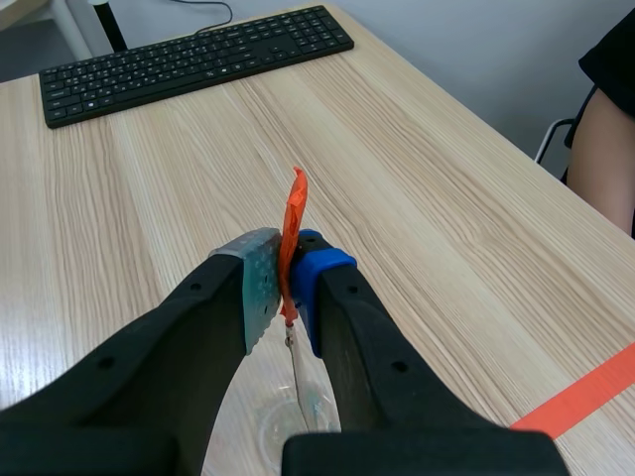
**the depth at point 355,40? (Unit: cm) Number only.**
58.7

**More than 40 centimeters between the camera and point 551,70? True or false?**
True.

**I want to know how far point 44,280 is from the camera. (Unit: cm) Number only.**
34.2

**Is point 269,344 at less than 18 centimeters from the camera? True or false?**
False.

**For point 267,176 and point 575,46, which is farther from the camera?**
point 575,46

